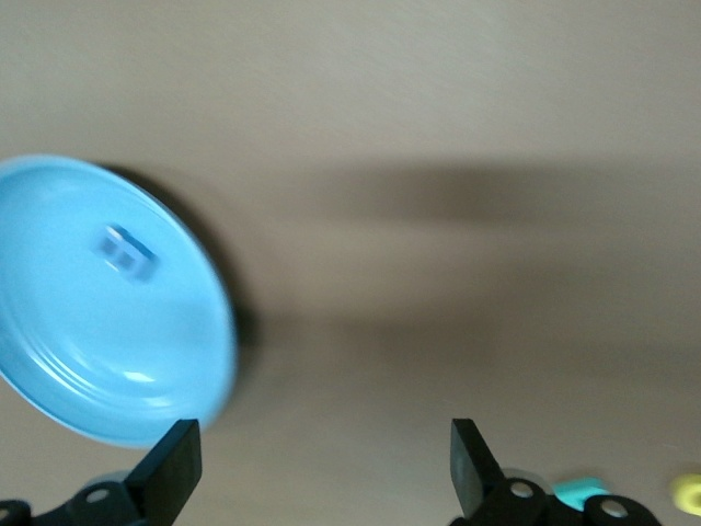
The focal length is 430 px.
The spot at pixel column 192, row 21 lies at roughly 0.220 m from the camera.
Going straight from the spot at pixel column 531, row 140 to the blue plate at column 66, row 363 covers 0.341 m.
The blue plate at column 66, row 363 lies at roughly 0.307 m from the camera.
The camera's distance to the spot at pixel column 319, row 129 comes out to 0.227 m.
